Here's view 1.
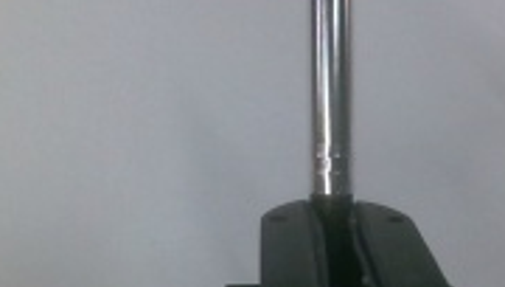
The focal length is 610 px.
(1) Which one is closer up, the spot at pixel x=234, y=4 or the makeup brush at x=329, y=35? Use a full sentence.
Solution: Comparing how far the spot at pixel x=234, y=4 and the makeup brush at x=329, y=35 are from the camera, the nearer is the makeup brush at x=329, y=35.
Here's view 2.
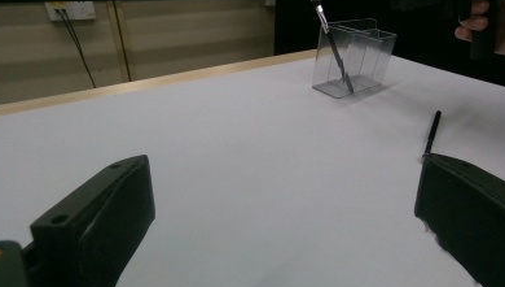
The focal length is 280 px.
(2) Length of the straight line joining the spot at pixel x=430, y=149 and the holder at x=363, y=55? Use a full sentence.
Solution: The Euclidean distance from the spot at pixel x=430, y=149 to the holder at x=363, y=55 measures 17.7 cm.
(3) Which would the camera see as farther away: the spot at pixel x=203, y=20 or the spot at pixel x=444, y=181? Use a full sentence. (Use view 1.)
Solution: Seen from the camera, of the spot at pixel x=203, y=20 and the spot at pixel x=444, y=181 the further one is the spot at pixel x=203, y=20.
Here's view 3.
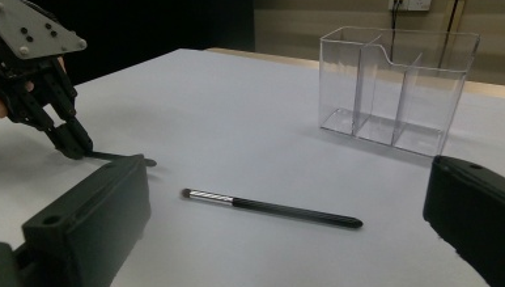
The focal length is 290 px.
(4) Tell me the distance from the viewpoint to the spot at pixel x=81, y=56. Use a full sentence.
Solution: From where the picture was taken, the spot at pixel x=81, y=56 is about 84.8 cm away.
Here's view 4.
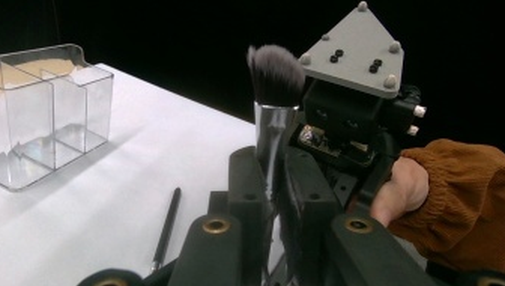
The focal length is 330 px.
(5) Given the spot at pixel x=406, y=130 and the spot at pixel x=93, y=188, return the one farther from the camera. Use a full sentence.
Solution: Ranking the spot at pixel x=406, y=130 and the spot at pixel x=93, y=188 by depth, the farther comes out as the spot at pixel x=93, y=188.
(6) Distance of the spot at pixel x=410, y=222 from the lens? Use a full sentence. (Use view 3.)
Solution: Relative to the camera, the spot at pixel x=410, y=222 sits at a depth of 20.5 cm.
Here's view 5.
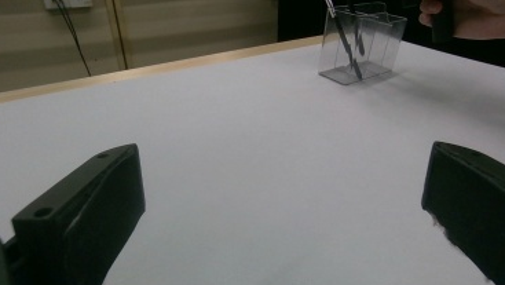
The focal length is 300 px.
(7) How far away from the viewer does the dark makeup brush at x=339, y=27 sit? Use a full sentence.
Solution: Looking through the camera, the dark makeup brush at x=339, y=27 is about 41.7 cm away.
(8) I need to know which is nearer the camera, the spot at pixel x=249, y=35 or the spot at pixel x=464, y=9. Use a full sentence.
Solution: Between the spot at pixel x=249, y=35 and the spot at pixel x=464, y=9, the one that comes first in depth is the spot at pixel x=464, y=9.
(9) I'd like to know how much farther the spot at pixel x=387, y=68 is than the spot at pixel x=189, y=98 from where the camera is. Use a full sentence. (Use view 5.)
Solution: The spot at pixel x=387, y=68 sits deeper in the scene than the spot at pixel x=189, y=98, by 9.8 cm.
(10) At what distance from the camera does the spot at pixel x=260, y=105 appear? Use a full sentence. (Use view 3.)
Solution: The estimated depth of the spot at pixel x=260, y=105 from the camera is 39.7 cm.
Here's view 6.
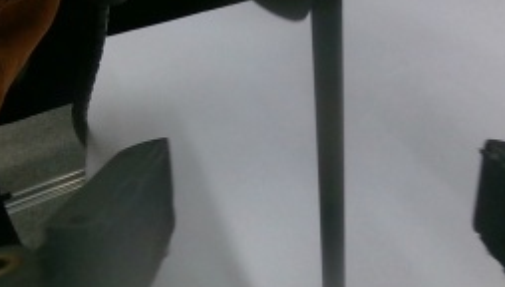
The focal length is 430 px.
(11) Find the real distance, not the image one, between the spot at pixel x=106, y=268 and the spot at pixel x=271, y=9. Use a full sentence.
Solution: The actual distance between the spot at pixel x=106, y=268 and the spot at pixel x=271, y=9 is close to 6.4 cm.
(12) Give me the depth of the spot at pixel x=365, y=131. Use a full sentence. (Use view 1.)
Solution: From where the picture was taken, the spot at pixel x=365, y=131 is about 19.1 cm away.
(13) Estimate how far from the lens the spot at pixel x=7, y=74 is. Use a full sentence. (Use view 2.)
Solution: The scene depth at the spot at pixel x=7, y=74 is 114.9 cm.
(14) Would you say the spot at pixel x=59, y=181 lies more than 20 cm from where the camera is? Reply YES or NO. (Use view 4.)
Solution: YES
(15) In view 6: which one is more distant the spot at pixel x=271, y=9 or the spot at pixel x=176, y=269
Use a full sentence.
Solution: As for the spot at pixel x=271, y=9 and the spot at pixel x=176, y=269, the farther away is the spot at pixel x=176, y=269.
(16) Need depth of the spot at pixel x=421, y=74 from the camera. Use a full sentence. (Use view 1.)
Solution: The camera is separated from the spot at pixel x=421, y=74 by 19.8 cm.
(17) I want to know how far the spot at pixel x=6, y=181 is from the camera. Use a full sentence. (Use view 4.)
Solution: As far as I can tell, the spot at pixel x=6, y=181 is 27.8 cm from the camera.
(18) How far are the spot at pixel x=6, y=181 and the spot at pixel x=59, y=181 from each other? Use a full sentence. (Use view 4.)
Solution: Taking depth into account, the spot at pixel x=6, y=181 and the spot at pixel x=59, y=181 are 4.3 cm apart.
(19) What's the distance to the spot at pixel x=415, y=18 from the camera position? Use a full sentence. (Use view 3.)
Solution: Seen from the camera, the spot at pixel x=415, y=18 lies at a depth of 126.0 cm.
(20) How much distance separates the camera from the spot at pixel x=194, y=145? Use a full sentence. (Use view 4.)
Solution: Relative to the camera, the spot at pixel x=194, y=145 sits at a depth of 43.8 cm.
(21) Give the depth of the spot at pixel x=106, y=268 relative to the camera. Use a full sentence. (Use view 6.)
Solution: The scene depth at the spot at pixel x=106, y=268 is 6.4 cm.
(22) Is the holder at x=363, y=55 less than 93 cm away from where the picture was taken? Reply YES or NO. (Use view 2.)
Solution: YES
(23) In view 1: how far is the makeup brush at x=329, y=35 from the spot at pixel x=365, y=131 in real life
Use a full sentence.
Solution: A straight line from the spot at pixel x=365, y=131 to the makeup brush at x=329, y=35 would be 9.7 cm long.
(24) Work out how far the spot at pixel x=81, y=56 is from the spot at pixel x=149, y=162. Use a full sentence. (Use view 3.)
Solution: The vector from the spot at pixel x=81, y=56 to the spot at pixel x=149, y=162 has a length of 73.2 cm.
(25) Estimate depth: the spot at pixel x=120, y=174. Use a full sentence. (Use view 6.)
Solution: The distance between the camera and the spot at pixel x=120, y=174 comes out to 8.1 cm.
